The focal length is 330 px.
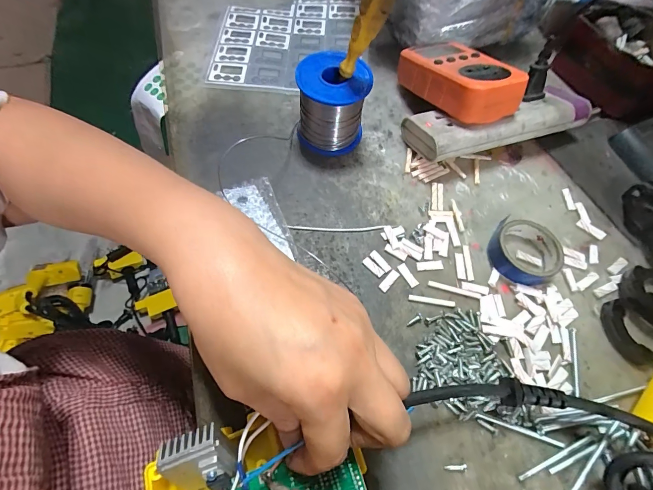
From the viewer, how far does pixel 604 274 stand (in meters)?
0.276

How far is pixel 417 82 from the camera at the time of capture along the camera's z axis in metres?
0.330

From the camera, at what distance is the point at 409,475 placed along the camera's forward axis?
20.5 centimetres

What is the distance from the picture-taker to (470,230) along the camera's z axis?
0.291 metres

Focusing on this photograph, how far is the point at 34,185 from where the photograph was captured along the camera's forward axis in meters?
0.196

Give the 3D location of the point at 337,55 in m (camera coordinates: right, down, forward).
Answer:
(0.010, -0.169, 0.293)

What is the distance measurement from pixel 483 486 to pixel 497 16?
1.490ft

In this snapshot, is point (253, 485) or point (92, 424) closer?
point (253, 485)

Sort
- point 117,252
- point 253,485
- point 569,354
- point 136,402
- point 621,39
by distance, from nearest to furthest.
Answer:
point 253,485 → point 569,354 → point 136,402 → point 621,39 → point 117,252

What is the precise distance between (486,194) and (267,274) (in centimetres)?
24.9

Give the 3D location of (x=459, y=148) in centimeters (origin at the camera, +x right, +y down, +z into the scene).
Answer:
(11.9, -8.7, 29.1)

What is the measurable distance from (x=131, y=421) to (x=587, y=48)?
1.966ft

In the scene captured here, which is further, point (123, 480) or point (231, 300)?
point (123, 480)

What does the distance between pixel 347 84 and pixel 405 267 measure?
16.2 cm

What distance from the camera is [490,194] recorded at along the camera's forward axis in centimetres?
31.2

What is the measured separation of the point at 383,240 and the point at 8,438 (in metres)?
0.268

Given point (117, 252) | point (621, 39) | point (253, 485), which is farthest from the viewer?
point (117, 252)

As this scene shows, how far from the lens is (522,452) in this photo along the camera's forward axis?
0.706 ft

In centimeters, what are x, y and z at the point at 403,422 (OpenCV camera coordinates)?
(3.5, 8.2, 15.0)

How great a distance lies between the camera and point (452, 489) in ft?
0.673

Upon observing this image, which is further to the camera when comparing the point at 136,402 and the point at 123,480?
the point at 136,402

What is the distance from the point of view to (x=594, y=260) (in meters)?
0.282
